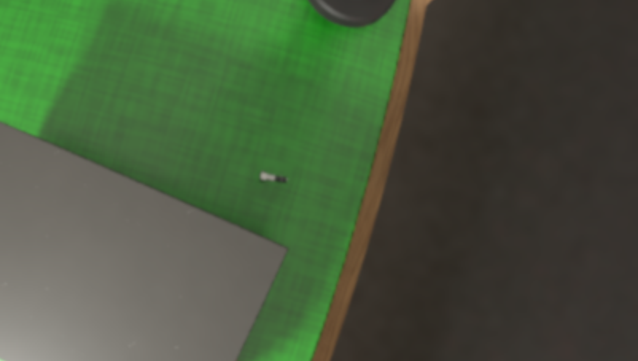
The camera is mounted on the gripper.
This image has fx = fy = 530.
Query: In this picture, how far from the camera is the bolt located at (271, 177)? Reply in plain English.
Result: The bolt located at (271, 177) has a depth from the camera of 45.7 cm.
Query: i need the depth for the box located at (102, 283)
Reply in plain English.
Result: The box located at (102, 283) has a depth from the camera of 33.8 cm.
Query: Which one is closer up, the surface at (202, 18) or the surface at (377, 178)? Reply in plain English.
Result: In this photo, of the surface at (202, 18) and the surface at (377, 178), the one closer to the camera is the surface at (202, 18).
